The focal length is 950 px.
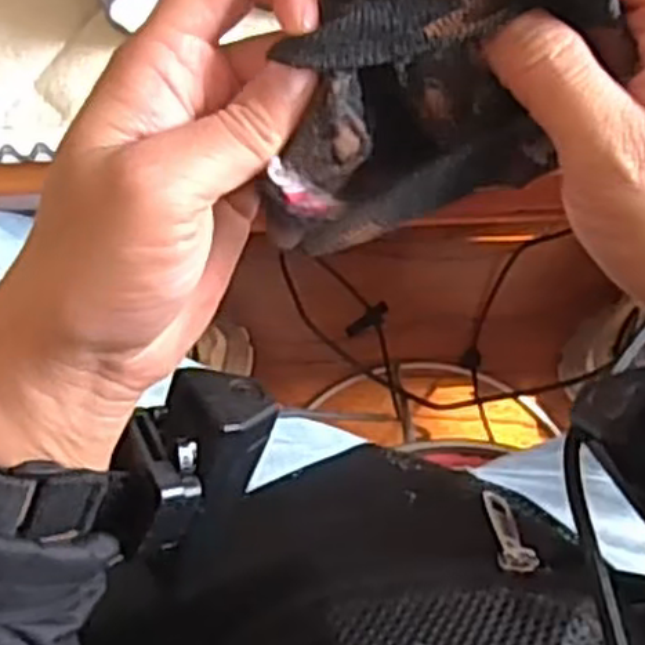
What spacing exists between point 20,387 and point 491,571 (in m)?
0.168

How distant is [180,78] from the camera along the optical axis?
23.7 centimetres

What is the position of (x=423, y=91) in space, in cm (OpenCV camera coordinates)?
(2.6, -6.0, 24.1)

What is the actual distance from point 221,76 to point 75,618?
0.176 m

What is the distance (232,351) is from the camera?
978 millimetres

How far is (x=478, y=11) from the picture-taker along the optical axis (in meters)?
0.230

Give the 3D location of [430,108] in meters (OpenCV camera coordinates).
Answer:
(0.028, -0.056, 0.242)

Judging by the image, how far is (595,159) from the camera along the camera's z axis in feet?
0.743

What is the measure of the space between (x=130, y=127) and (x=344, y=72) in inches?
2.19

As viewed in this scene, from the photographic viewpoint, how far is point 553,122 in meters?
0.230

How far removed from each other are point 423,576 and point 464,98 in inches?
6.58

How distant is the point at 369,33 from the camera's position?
0.743 feet

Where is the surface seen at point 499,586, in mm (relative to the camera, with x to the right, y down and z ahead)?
(57, 84, 326)

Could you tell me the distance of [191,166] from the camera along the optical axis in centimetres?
22.8

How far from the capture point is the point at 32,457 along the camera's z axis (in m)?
0.273

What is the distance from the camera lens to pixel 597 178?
0.229m

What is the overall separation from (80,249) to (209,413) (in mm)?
84

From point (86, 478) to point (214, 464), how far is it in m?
0.039
